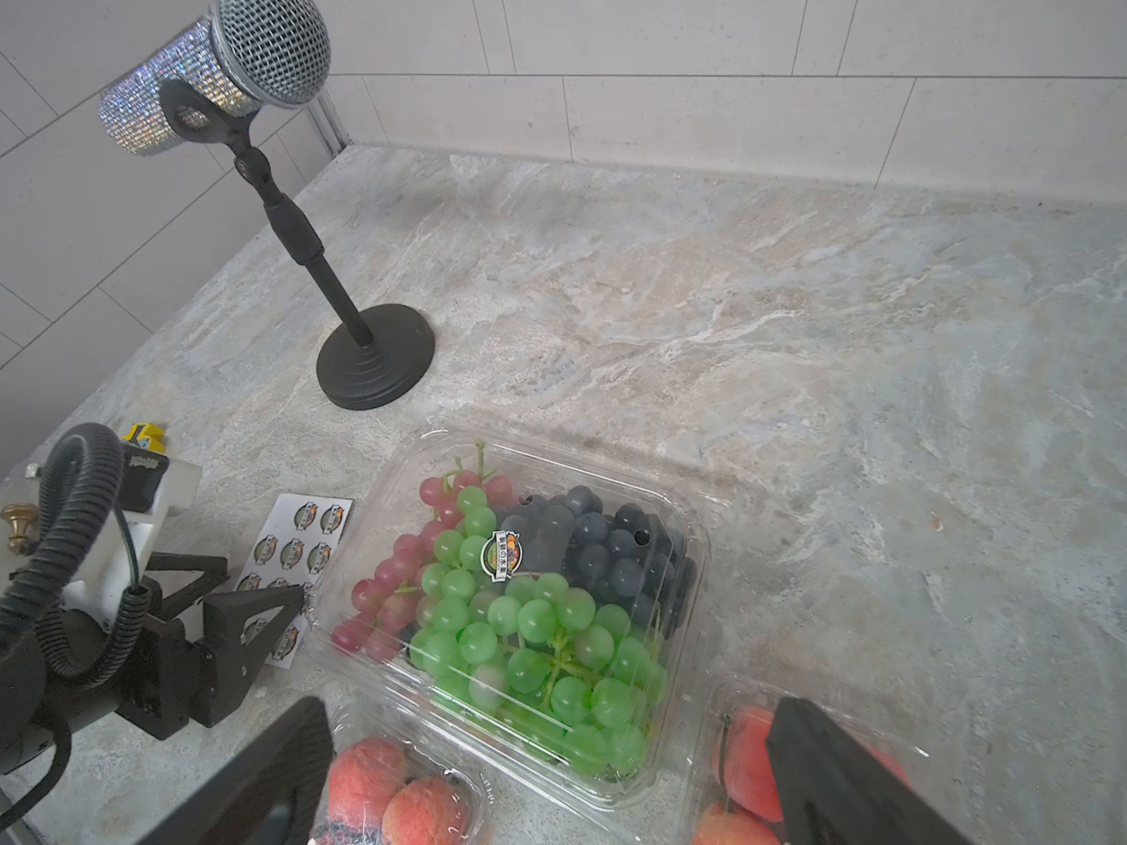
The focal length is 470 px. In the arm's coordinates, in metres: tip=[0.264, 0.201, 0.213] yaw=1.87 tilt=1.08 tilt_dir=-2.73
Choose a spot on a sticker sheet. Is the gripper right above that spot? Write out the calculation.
Sticker sheet: pixel (303, 529)
Where the gripper would land: (612, 765)
Gap right in the picture ≈ -0.244 m
Gap up in the picture ≈ 0.153 m
Picture right, in the arm's axes = (cos(yaw), sin(yaw)) = (cos(1.87), sin(1.87)) = (-0.295, 0.956)
Picture up, in the arm's axes = (-sin(yaw), cos(yaw)) = (-0.956, -0.295)
Move = gap right × picture right + gap up × picture up = -0.244 × (-0.295, 0.956) + 0.153 × (-0.956, -0.295) = (-0.074, -0.278) m
Goal = tip + move = (0.264, 0.201) + (-0.074, -0.278) = (0.190, -0.077) m
Length of the move = √((-0.074)² + (-0.278)²) = 0.288 m
Lined up (within 0.02 m)? 0.288 ≥ 0.02, so no
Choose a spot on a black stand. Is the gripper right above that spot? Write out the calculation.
Black stand: pixel (373, 359)
Where the gripper would land: (612, 765)
Gap right in the picture ≈ -0.205 m
Gap up in the picture ≈ 0.299 m
Picture right, in the arm's axes = (cos(yaw), sin(yaw)) = (cos(1.87), sin(1.87)) = (-0.295, 0.956)
Picture up, in the arm's axes = (-sin(yaw), cos(yaw)) = (-0.956, -0.295)
Move = gap right × picture right + gap up × picture up = -0.205 × (-0.295, 0.956) + 0.299 × (-0.956, -0.295) = (-0.225, -0.284) m
Goal = tip + move = (0.264, 0.201) + (-0.225, -0.284) = (0.039, -0.083) m
Length of the move = √((-0.225)² + (-0.284)²) = 0.362 m
Lined up (within 0.02 m)? 0.362 ≥ 0.02, so no
